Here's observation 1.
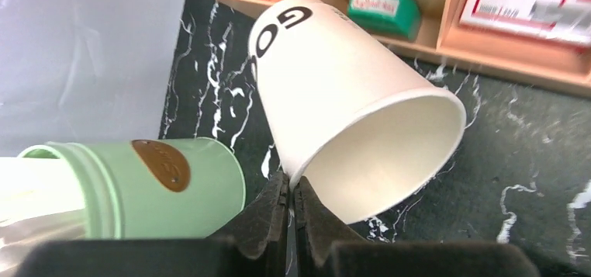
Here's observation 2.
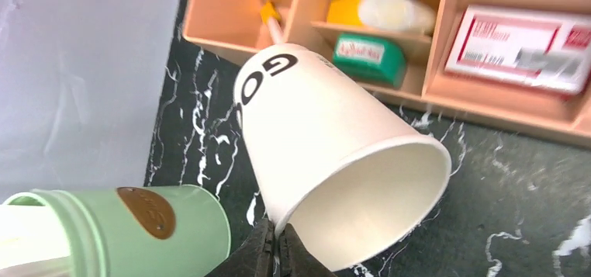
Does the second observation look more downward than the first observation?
No.

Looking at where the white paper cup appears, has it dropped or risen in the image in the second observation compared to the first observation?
Dropped.

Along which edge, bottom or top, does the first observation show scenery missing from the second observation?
Bottom.

